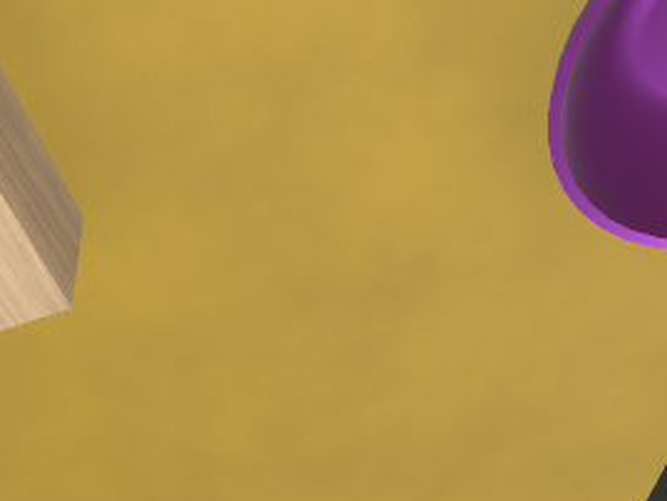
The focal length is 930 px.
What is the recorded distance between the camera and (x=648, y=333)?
0.32m

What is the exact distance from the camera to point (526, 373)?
32.3cm

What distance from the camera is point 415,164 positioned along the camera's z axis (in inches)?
10.60

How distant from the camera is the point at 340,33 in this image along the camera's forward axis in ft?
0.80

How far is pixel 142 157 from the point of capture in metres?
0.26
